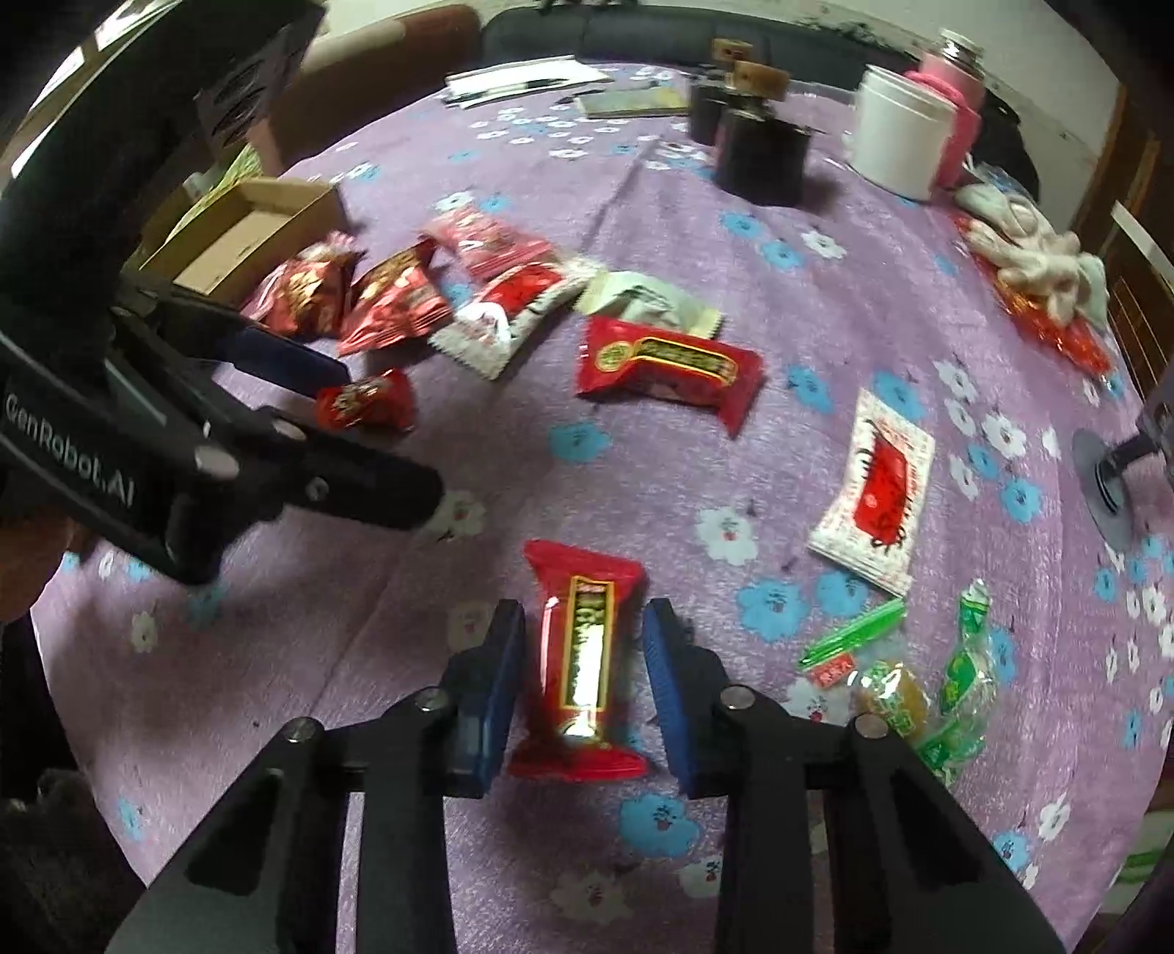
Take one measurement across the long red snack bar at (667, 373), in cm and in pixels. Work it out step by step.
True span ≈ 6.6 cm
Opposite edges: (580, 349), (753, 397)
Span in the image = √((753 − 580)² + (397 − 349)²) = 180 px
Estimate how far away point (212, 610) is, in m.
0.13
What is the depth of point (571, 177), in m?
0.24
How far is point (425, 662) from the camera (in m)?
0.12
